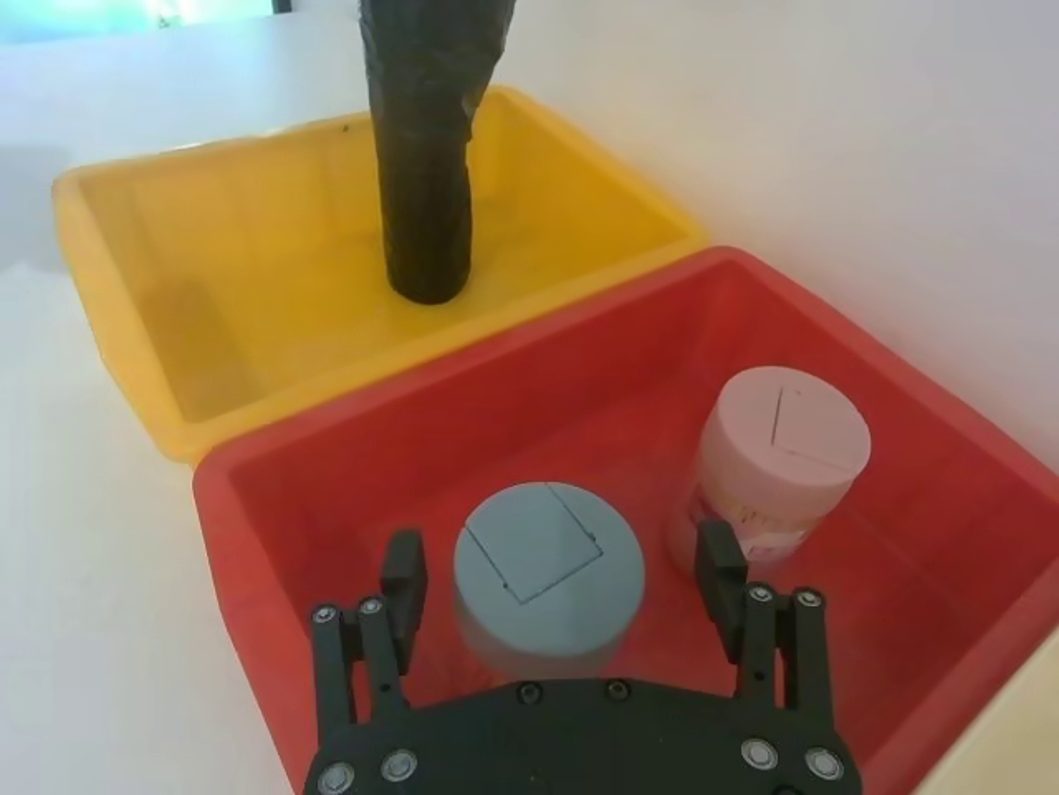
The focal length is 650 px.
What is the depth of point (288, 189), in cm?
33.2
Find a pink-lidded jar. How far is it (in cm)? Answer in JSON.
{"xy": [781, 456], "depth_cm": 19.5}
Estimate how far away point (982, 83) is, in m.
0.244
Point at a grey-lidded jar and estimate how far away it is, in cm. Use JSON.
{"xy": [546, 572], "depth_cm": 16.2}
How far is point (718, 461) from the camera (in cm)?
20.4
